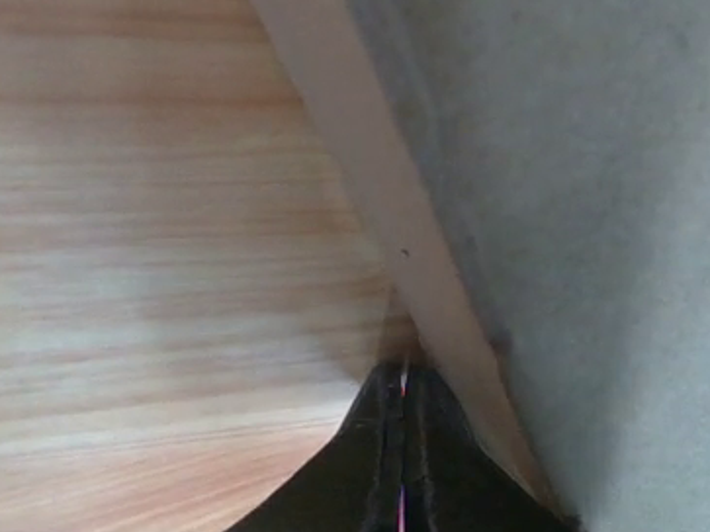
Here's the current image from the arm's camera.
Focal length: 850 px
Seen from the camera, the point at column 257, row 85 lies at a depth of 10.7 cm.
From the look of it, the point at column 161, row 133 is 10.9 cm from the camera.
distance from the point at column 249, row 165 to the point at column 161, row 133 is roughly 1.2 cm
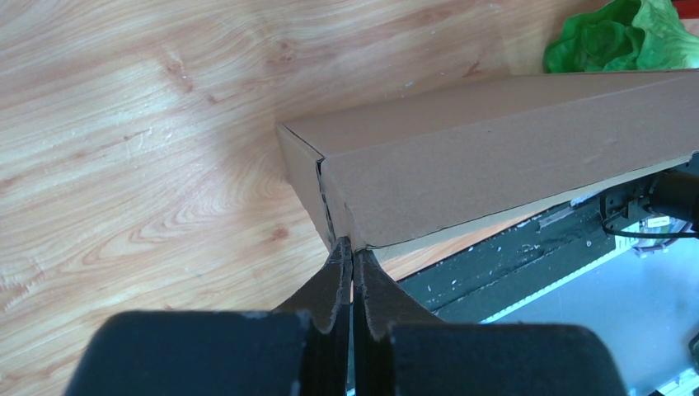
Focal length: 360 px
Seen from the camera, the point at column 213, row 27 lies at a depth of 28.9 cm.
From the look of it, the point at column 351, row 159 is 15.8 cm from the camera.
distance from the point at column 302, row 119 to the point at column 80, row 305 is roughly 26.7 cm
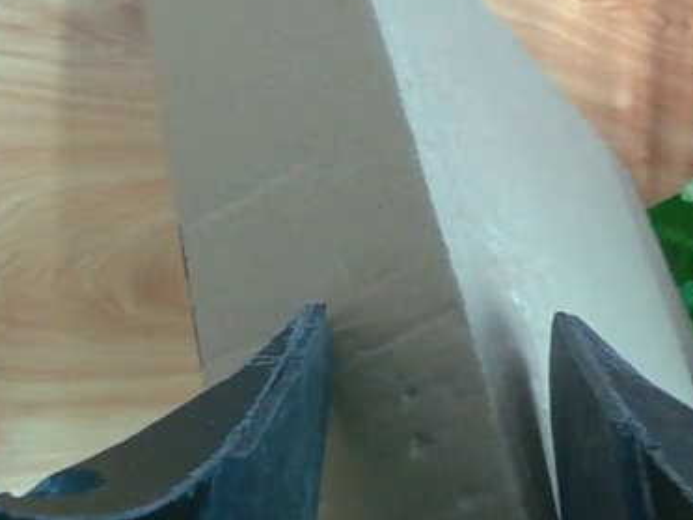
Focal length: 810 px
Seen from the camera, the point at column 205, row 84 lies at a depth of 18.2 cm.
From the look of it, the point at column 6, row 369 is 29.6 cm from the camera.
distance from the point at column 38, row 0 to the point at column 205, row 84 is roughly 15.3 cm
